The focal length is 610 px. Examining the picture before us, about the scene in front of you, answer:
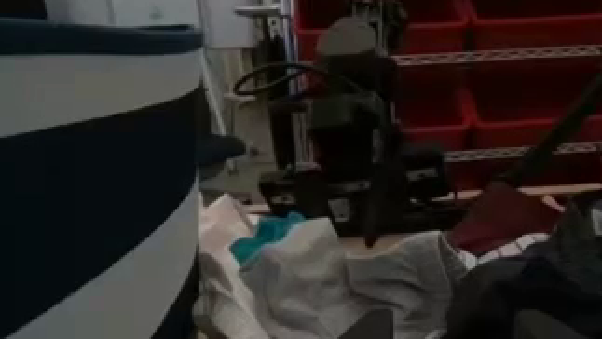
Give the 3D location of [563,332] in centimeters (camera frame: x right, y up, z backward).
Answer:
(4.1, -2.5, -8.8)

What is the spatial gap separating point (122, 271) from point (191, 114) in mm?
124

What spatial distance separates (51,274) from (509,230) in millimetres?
517

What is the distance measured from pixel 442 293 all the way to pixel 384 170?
15.7 cm

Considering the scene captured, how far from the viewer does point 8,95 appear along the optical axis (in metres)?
0.21

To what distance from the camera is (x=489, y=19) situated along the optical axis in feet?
6.55

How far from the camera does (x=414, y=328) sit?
1.438 feet

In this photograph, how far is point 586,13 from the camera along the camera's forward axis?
203.9 cm

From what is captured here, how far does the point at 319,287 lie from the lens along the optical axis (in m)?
0.49

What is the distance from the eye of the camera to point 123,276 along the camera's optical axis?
301mm

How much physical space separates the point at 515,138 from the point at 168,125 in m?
1.90

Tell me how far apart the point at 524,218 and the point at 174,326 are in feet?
1.36

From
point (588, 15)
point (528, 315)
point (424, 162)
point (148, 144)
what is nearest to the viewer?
point (528, 315)

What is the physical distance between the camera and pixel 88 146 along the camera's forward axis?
25.3cm

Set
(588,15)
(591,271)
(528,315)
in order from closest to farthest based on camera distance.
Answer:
(528,315), (591,271), (588,15)

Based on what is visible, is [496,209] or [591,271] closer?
[591,271]

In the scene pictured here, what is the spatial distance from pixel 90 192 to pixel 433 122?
197.3 cm

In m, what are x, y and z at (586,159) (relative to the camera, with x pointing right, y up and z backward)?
(1.037, 0.045, -2.078)

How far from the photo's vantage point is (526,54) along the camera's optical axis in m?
2.02

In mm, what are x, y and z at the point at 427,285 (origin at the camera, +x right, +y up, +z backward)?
(98, -90, -455)

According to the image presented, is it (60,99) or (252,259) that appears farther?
(252,259)

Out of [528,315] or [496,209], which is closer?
[528,315]

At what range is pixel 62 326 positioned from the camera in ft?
0.82
